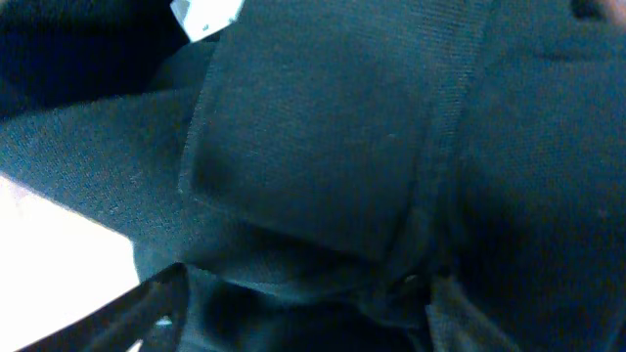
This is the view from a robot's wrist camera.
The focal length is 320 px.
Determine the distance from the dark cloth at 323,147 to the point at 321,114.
0.9 cm.
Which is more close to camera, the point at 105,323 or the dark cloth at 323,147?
The point at 105,323.
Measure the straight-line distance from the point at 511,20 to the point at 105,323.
12.4 cm.
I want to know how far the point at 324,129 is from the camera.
8.7 cm.
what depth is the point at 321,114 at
8.6 cm.
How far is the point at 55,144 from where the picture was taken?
8.8 cm.
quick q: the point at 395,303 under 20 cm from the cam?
Yes.
